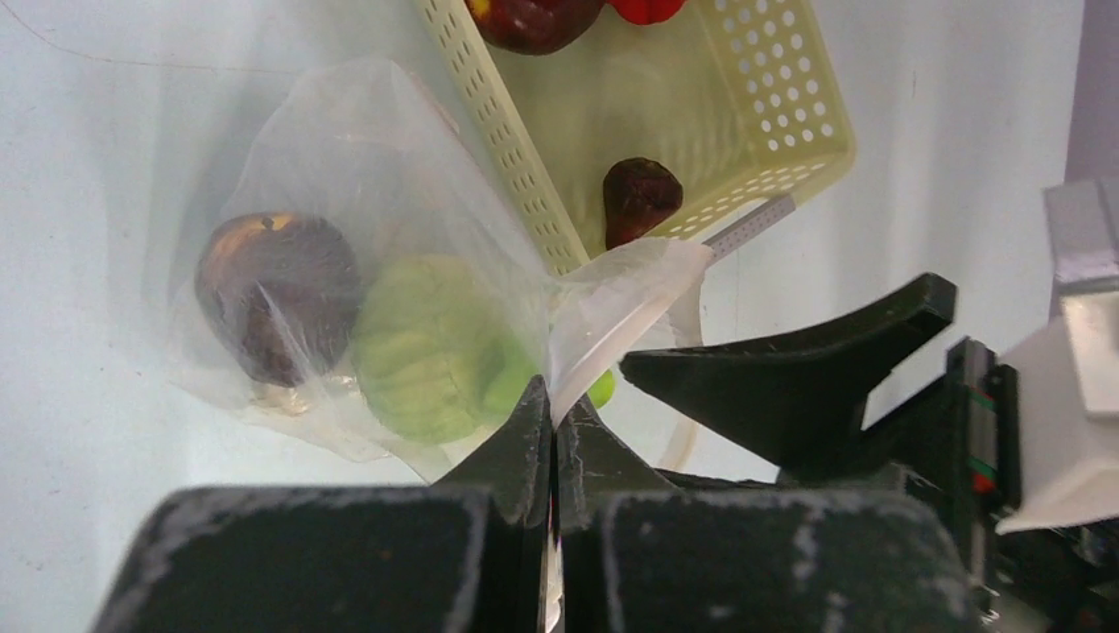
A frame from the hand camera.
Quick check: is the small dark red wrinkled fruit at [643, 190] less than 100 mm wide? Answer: yes
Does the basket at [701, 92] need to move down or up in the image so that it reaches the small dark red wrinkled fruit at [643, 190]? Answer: down
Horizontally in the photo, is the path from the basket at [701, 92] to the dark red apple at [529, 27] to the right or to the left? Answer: left
